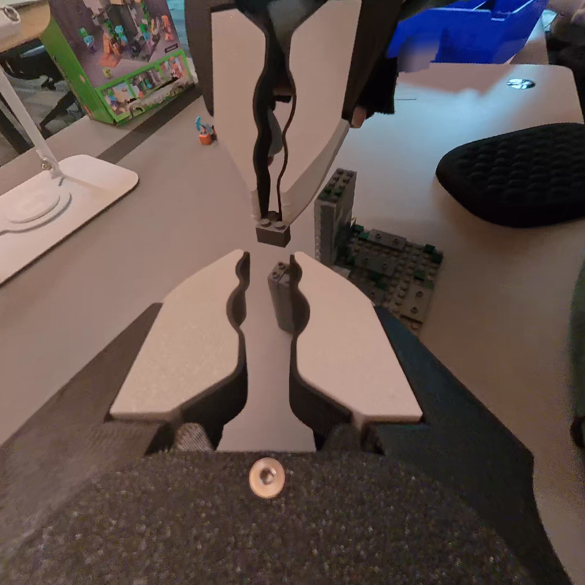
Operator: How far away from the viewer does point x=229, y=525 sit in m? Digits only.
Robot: 0.045
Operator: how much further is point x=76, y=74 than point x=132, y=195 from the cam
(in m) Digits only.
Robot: 0.063
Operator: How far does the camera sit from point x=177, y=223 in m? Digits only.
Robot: 0.317
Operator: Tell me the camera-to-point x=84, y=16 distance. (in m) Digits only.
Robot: 0.375
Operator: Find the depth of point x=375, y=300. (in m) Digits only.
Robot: 0.240
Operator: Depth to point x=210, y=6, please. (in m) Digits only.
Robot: 0.118
